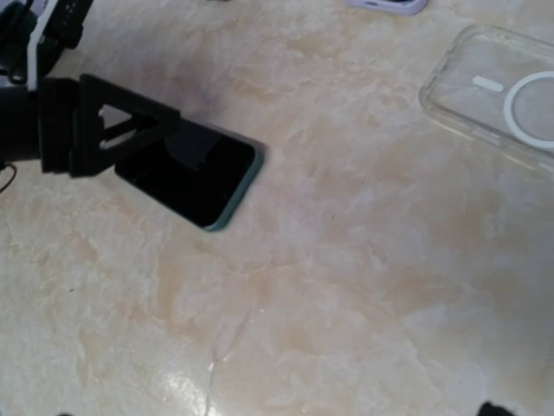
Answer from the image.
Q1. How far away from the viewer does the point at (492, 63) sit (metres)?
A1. 0.26

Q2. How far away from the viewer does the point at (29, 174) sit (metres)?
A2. 0.48

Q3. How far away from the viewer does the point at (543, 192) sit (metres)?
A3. 0.22

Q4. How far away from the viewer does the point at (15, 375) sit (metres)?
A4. 0.37

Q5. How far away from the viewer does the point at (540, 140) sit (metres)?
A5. 0.23

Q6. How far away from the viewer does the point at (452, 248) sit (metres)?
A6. 0.23

